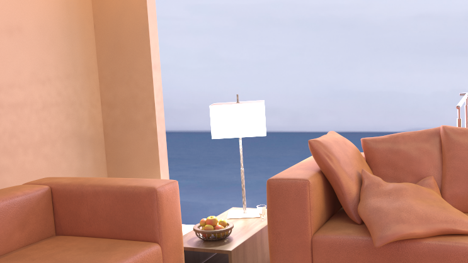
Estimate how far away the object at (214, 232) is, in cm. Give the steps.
Edge pixels: (193, 230), (233, 228)
True size: about 23.0 cm
Size in the image = sqrt((233 - 193)^2 + (230 - 228)^2) = 40 px
Focal length: about 560 px
Depth = focal length * true size / size in the image = 560 * 23.0 / 40 = 322.0 cm
